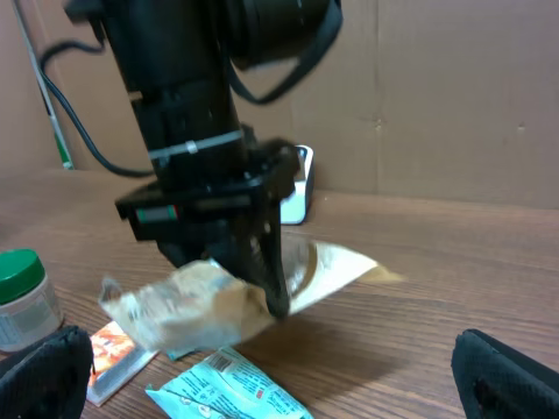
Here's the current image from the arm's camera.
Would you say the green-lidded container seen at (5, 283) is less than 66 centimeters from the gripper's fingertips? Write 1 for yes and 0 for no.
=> 1
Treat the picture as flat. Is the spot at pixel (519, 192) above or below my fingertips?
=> above
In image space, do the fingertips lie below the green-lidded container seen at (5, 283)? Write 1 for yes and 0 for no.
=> 1
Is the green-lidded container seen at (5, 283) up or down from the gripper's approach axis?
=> down
